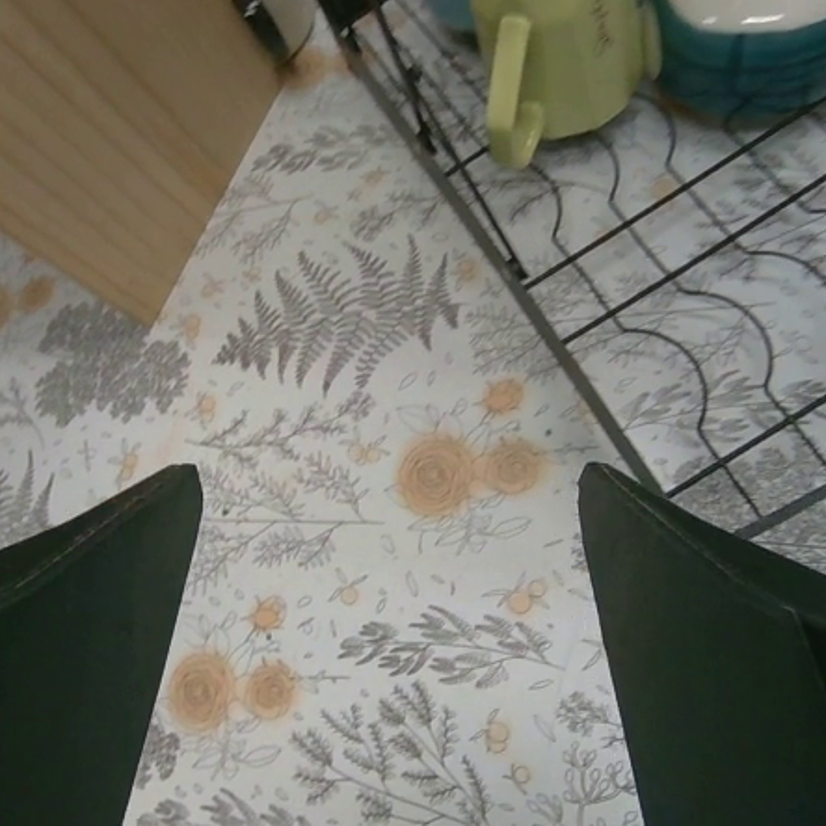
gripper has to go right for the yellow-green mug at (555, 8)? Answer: Yes
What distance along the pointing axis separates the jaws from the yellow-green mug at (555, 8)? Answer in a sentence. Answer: Moving straight along its axis, the tool tip reaches the level of the yellow-green mug at (555, 8) after 10.3 in.
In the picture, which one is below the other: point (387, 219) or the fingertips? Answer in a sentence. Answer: The fingertips appear below point (387, 219) in the picture.
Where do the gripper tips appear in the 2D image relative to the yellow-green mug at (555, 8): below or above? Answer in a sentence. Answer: In the 2D image, the gripper tips are below the yellow-green mug at (555, 8).
